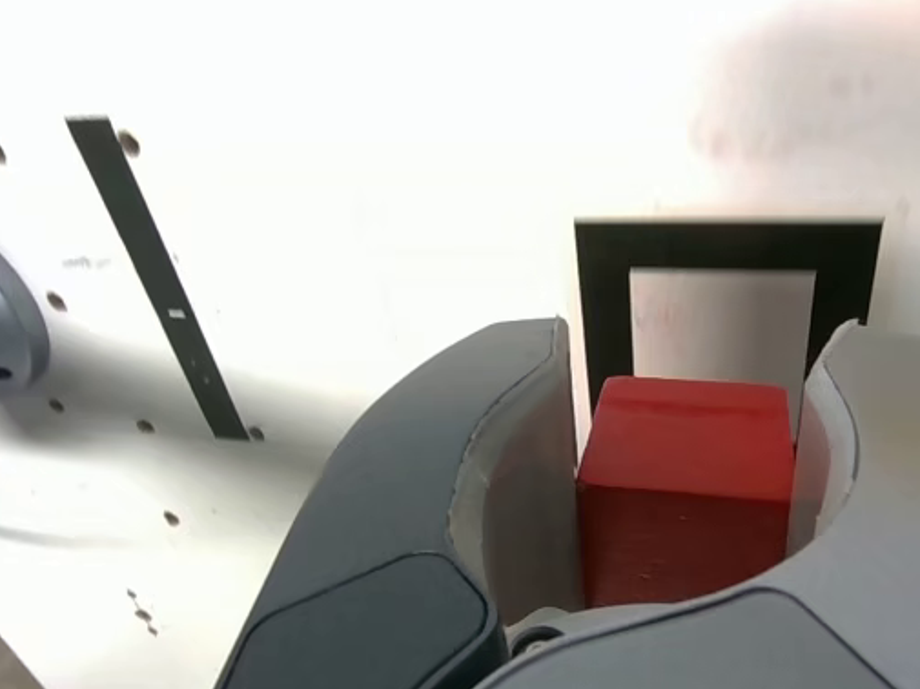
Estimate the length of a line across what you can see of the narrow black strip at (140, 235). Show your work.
Actual size ~ 14.8 cm
Endpoints: (86, 118), (236, 439)
Size in pixels = sqrt((236 - 86)**2 + (439 - 118)**2) = 354 px
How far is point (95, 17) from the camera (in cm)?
23.7
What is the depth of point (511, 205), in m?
0.242
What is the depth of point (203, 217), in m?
0.273
